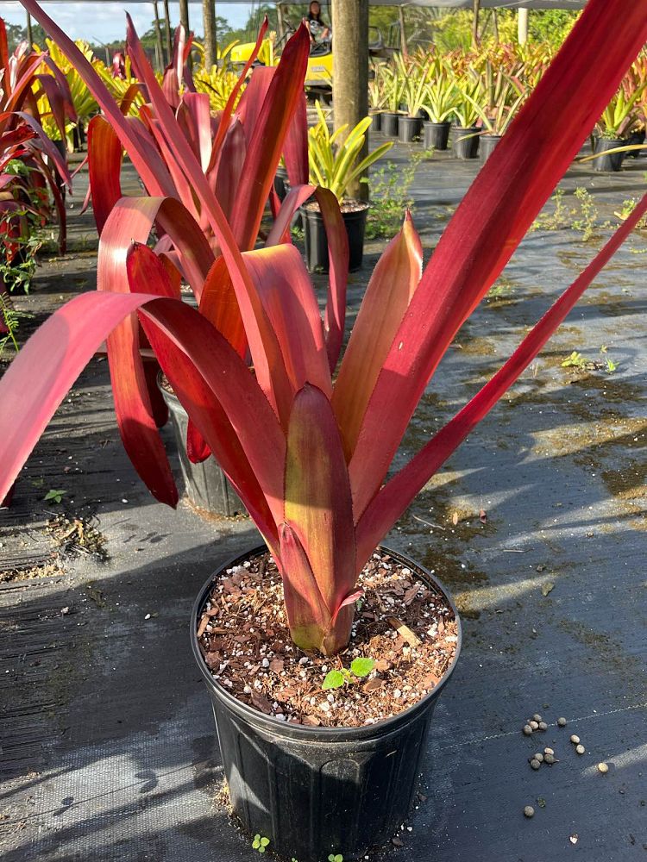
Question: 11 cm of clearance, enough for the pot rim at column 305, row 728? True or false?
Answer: False.

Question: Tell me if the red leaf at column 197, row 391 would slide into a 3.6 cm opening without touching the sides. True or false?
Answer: False.

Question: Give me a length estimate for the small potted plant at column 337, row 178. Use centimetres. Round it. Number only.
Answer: 43

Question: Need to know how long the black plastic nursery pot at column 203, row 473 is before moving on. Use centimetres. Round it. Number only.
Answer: 26

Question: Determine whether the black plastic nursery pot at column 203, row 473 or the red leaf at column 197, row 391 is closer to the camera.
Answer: red leaf

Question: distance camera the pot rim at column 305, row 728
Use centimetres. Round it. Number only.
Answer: 99

